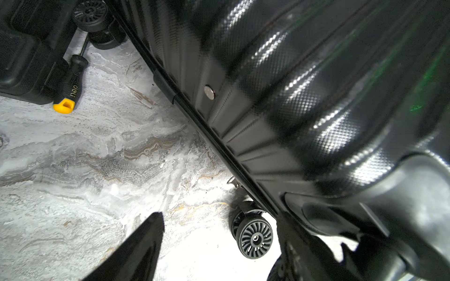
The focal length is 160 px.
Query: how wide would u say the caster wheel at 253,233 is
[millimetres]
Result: Approximately 54 millimeters.
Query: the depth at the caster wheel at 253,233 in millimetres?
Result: Approximately 222 millimeters.
